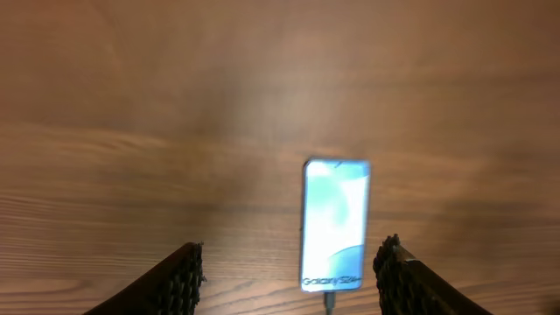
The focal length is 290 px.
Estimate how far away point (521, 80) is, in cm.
35.8
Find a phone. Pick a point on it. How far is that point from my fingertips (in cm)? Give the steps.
Where the fingertips would meet: pixel (277, 258), depth ~ 9.5 cm
Phone: pixel (334, 222), depth ~ 33.2 cm
Ahead = object depth - fingertip depth = 33.2 - 9.5 = 23.7 cm
Right of the fingertips ~ 6.4 cm
Down from the fingertips ~ 4.1 cm
Straight-line distance = sqrt(ahead**2 + right**2 + down**2) = sqrt(23.7**2 + 6.4**2 + 4.1**2) = 24.9 cm
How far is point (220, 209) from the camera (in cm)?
31.9
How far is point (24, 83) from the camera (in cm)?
27.9
